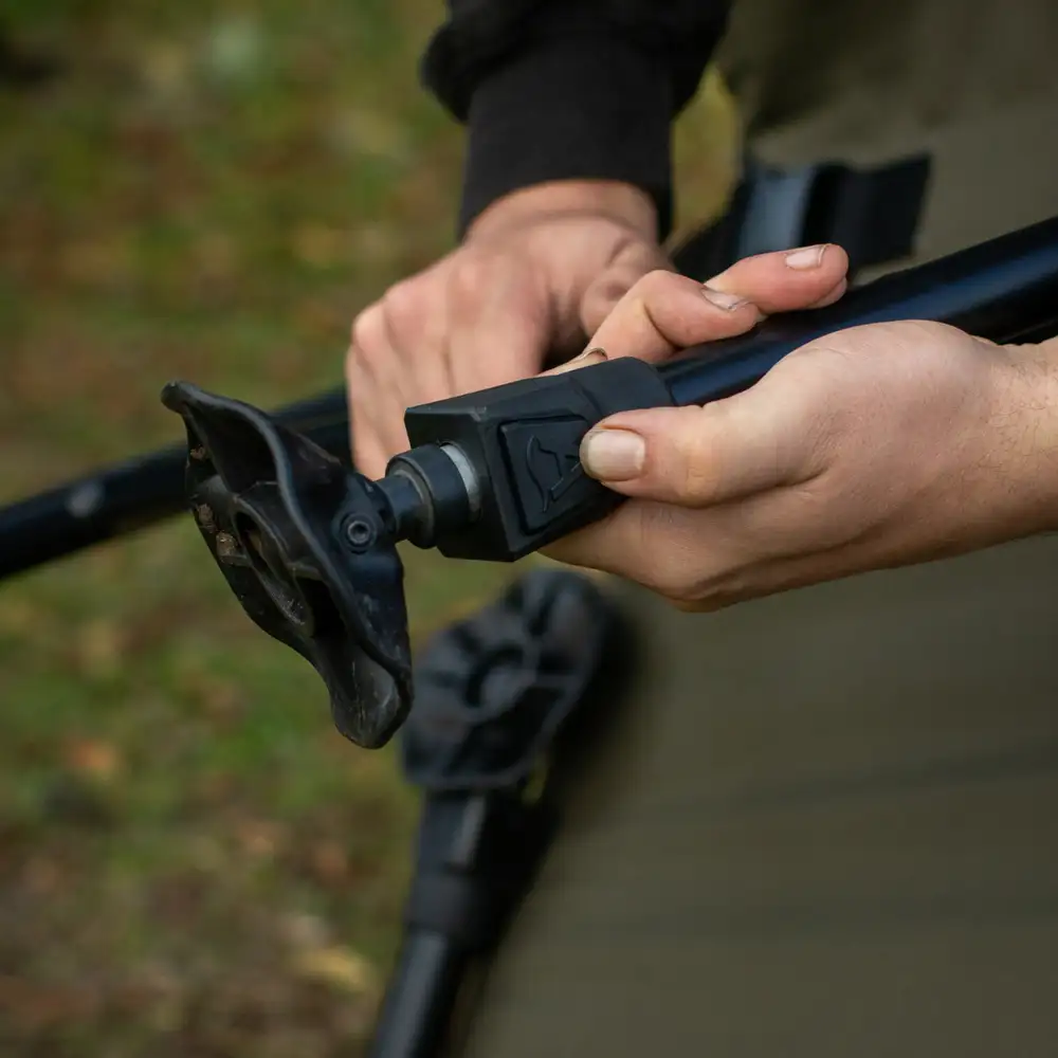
Q1. Am I right that the dark jacket cuff at pixel (x=571, y=123) is closer to the camera than the spot at (x=517, y=750), or not? Answer yes or no.
A1. Yes

Q2. Tell me if the spot at (x=1003, y=666) is nearer to the camera than 10 inches. Answer yes or no.
A2. No

Q3. Camera-to-spot at (x=973, y=801) range?
A3. 28.2 inches

Q4. Taking depth into account, what's the distance between the spot at (x=517, y=750) and the dark jacket cuff at pixel (x=571, y=123)?
A4. 10.6 inches

Q5. Find the real distance, not the image one, between the spot at (x=1003, y=666) and the spot at (x=973, y=801).
A5. 2.0 inches

Q6. Please tell me the depth of the spot at (x=896, y=12) as seen from the camera.
A6. 30.4 inches

